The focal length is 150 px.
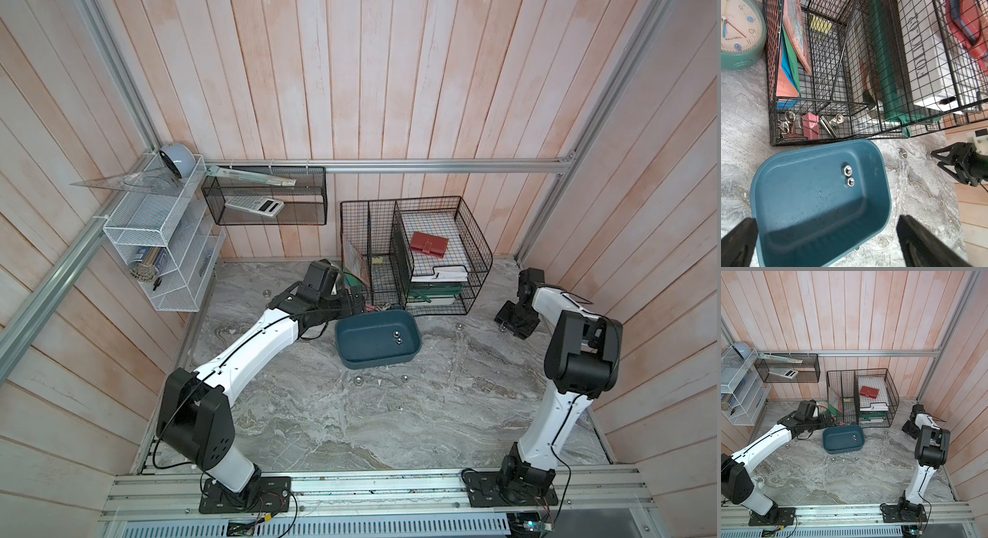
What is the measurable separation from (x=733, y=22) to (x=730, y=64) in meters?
0.06

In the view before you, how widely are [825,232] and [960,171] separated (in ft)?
1.28

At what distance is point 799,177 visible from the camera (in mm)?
260

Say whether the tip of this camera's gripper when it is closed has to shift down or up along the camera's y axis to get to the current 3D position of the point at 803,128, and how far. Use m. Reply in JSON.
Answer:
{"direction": "up", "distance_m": 0.061}

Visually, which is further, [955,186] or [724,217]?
[955,186]

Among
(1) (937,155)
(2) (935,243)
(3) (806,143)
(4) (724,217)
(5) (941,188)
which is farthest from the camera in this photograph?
(5) (941,188)

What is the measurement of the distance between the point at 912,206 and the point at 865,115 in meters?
0.29

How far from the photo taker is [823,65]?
1.117 ft

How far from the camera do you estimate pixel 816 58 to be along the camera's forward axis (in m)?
0.33

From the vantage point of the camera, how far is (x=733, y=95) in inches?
8.60

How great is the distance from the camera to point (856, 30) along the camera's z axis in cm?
35.0

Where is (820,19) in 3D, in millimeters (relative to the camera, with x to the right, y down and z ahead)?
(-77, -237, 328)

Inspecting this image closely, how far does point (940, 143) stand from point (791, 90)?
565mm

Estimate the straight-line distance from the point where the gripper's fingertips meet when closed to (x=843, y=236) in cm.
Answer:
20.6

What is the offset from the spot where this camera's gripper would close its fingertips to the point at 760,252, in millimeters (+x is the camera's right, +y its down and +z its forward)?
(-94, 81, 65)

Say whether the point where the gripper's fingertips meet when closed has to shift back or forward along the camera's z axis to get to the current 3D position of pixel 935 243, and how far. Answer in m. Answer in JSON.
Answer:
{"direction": "back", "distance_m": 0.019}

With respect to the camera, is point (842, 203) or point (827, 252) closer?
point (827, 252)

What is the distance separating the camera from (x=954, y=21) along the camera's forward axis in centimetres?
21.9

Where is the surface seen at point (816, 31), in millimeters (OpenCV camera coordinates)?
(-90, -223, 345)

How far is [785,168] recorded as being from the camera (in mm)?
247

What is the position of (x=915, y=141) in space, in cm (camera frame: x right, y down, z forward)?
(18.5, 2.5, 51.1)

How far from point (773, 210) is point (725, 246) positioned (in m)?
0.20

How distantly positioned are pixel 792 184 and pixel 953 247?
572mm

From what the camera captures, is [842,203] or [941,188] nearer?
[842,203]

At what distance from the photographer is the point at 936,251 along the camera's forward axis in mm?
71

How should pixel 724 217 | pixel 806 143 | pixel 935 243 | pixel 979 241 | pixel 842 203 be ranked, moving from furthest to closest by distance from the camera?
1. pixel 979 241
2. pixel 842 203
3. pixel 806 143
4. pixel 724 217
5. pixel 935 243

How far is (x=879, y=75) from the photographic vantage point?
0.29 metres
